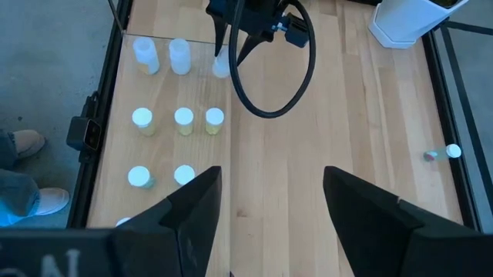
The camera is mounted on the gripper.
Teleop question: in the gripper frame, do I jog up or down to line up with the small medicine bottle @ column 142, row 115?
Down.
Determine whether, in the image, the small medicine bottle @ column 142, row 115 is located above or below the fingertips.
Above.
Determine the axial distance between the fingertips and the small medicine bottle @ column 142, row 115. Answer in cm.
24.0cm.
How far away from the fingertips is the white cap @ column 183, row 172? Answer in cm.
24.5cm.
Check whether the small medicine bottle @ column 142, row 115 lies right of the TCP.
No.
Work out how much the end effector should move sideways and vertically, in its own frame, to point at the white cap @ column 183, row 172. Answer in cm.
Left 9.3cm, then down 10.5cm.
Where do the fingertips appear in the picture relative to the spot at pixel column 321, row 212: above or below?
Above.
